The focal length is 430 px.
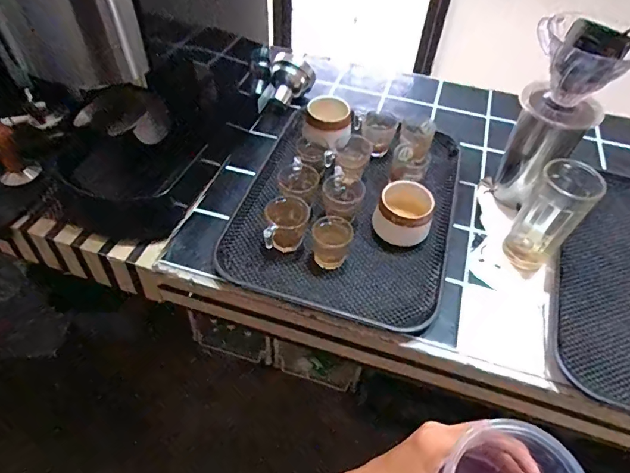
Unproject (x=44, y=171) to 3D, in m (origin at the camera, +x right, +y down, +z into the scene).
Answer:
(-0.391, -0.094, 0.625)

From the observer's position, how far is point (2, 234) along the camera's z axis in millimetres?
601

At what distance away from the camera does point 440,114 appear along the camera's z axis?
800 mm

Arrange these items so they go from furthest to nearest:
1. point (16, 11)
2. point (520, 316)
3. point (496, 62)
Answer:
point (496, 62) → point (520, 316) → point (16, 11)

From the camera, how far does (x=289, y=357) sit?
4.685ft

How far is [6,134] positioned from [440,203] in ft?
2.111

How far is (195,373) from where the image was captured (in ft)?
4.430

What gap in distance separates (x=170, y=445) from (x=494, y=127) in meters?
1.199

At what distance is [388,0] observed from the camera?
71.71 inches

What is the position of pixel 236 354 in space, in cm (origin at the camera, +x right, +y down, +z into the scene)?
(-25.2, 38.1, 138.9)

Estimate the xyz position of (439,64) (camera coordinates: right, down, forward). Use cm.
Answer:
(55.9, -77.3, 193.3)

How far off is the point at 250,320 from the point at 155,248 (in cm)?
16.1

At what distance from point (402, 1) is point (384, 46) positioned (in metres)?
0.188

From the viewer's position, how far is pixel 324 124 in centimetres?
66.5

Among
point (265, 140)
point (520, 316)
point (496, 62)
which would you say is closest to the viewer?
point (520, 316)

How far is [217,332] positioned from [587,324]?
3.487 ft

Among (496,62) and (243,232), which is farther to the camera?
(496,62)

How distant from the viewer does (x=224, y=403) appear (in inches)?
53.80

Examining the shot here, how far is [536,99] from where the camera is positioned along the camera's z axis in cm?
57.1

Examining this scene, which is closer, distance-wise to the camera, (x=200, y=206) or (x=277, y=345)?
(x=200, y=206)

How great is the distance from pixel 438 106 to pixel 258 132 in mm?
345

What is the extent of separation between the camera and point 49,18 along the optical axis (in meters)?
0.470

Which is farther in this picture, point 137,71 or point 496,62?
point 496,62
